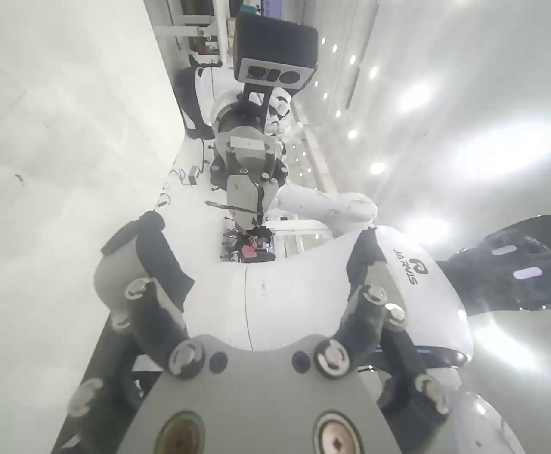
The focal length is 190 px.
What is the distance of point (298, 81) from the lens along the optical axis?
17.0cm

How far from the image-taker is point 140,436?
0.153 ft

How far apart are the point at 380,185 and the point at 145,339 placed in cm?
574.3

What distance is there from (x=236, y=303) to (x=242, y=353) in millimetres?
354

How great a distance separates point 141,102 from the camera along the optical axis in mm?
432

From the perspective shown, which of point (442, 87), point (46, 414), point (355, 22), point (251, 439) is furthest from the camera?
point (355, 22)

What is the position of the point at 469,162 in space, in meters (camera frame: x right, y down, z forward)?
(3.411, -1.054, 3.202)

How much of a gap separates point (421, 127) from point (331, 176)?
2.727 meters

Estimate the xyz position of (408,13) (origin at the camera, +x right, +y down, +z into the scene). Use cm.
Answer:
(277.5, -411.7, 372.2)

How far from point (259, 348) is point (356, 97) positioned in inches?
259.92

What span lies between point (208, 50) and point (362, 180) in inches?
182.40

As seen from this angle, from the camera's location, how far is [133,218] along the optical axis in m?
0.384

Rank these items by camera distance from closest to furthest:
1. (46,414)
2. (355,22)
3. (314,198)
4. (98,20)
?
(46,414)
(98,20)
(314,198)
(355,22)

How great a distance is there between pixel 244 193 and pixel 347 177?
253.41 inches

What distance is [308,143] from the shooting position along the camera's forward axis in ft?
21.232

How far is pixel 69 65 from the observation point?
10.65 inches

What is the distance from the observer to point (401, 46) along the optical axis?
12.907 ft

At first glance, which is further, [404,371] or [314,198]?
[314,198]

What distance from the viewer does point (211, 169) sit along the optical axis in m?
0.199

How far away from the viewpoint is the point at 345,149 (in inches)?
230.86

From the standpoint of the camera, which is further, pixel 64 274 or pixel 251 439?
pixel 64 274

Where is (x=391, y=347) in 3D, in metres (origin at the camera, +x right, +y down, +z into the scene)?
(0.046, 0.044, 0.070)

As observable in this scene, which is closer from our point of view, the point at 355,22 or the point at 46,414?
the point at 46,414
